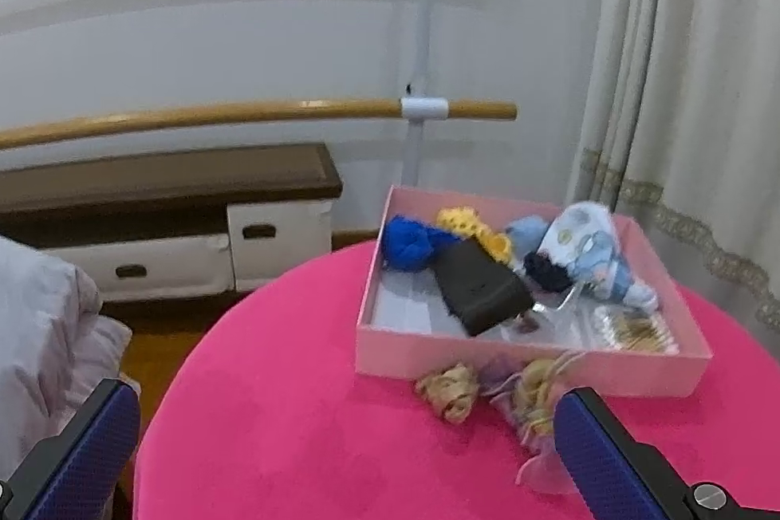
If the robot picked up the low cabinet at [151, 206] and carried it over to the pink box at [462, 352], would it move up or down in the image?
down

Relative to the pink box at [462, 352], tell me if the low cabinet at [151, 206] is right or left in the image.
left

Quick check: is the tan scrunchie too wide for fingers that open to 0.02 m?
yes

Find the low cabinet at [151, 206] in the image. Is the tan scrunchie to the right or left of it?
right

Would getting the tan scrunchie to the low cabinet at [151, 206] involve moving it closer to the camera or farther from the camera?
farther

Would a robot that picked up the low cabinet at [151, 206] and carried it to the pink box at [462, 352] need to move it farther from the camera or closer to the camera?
closer

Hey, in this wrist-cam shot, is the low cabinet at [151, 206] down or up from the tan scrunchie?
up

